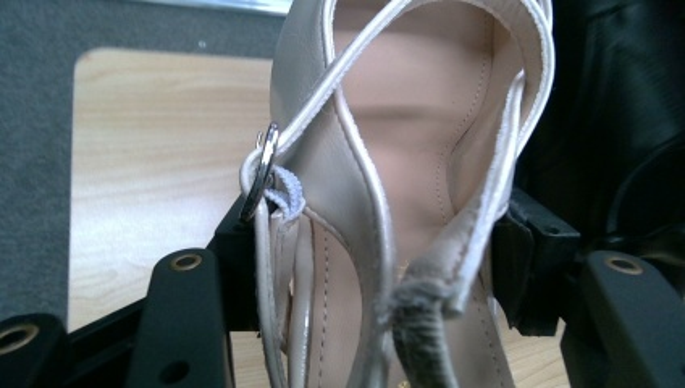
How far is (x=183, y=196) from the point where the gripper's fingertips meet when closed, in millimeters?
232

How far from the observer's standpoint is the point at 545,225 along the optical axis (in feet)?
0.247

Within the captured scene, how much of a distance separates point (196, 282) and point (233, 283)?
14 millimetres

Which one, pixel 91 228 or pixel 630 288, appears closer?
pixel 630 288

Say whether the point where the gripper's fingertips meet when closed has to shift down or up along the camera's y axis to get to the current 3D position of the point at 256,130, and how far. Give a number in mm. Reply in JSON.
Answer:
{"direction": "up", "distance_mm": 62}

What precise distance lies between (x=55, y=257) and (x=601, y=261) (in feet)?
3.367

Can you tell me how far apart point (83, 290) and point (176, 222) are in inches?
3.09

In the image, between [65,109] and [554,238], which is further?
[65,109]

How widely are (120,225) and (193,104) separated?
0.121 m

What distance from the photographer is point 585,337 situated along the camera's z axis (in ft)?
0.220

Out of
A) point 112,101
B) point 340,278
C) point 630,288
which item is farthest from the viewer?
point 112,101

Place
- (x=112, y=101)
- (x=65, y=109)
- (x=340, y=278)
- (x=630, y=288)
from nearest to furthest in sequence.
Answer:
(x=630, y=288)
(x=340, y=278)
(x=112, y=101)
(x=65, y=109)

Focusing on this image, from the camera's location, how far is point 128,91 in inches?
11.86

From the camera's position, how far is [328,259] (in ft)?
0.333

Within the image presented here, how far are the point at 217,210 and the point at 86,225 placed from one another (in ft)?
0.312

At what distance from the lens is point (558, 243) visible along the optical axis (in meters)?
0.072

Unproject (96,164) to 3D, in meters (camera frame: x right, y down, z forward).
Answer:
(-0.197, -0.024, 0.278)

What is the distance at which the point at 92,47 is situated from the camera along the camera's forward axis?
0.924 meters

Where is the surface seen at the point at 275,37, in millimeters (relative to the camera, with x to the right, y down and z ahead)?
(-215, -500, 1120)

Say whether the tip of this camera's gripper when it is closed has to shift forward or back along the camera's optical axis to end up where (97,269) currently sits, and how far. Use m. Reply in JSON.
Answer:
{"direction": "forward", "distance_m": 0.149}

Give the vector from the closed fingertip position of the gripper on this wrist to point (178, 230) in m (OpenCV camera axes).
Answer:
(-0.144, 0.028, 0.174)

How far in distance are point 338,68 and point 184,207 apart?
0.829 feet

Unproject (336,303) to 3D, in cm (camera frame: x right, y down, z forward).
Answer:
(-0.2, 3.1, 10.0)

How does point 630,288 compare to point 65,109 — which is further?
point 65,109

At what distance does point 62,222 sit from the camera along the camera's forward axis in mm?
817

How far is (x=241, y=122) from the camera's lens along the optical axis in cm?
32.8

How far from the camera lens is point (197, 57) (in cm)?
33.1
